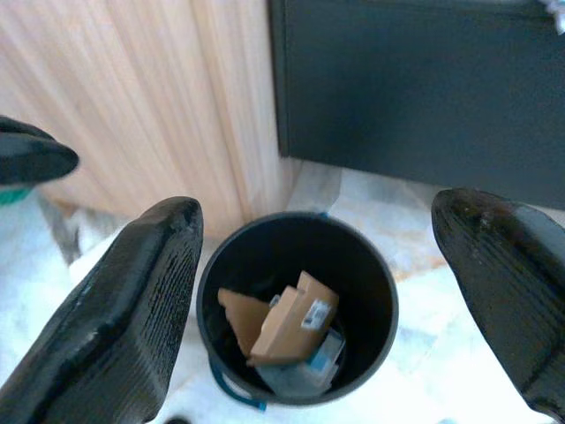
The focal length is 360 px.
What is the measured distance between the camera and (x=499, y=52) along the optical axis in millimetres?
468

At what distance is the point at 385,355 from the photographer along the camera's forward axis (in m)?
0.453

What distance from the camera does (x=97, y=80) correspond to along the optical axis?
49.2 centimetres

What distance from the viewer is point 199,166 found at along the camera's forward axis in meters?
0.607

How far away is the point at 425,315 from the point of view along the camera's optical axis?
75.0 cm

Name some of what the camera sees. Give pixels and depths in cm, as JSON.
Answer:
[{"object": "bin", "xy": [386, 304], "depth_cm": 52.4}, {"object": "cardboard", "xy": [291, 326], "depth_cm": 53.9}]

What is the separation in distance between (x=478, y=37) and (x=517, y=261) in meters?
0.501

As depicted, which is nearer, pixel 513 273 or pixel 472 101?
pixel 513 273

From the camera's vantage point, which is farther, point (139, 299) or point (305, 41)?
point (305, 41)

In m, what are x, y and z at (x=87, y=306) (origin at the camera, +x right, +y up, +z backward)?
(-0.031, -0.016, -0.058)

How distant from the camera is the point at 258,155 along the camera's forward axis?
0.602 meters

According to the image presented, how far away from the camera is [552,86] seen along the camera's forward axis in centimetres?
48.5

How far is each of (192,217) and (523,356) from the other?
7.7 centimetres

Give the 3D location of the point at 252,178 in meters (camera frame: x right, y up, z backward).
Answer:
(-0.048, 0.050, -0.611)

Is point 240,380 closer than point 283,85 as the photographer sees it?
Yes

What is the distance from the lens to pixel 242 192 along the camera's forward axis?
640 millimetres

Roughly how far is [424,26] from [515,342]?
0.499 meters

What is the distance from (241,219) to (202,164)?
7.01 inches
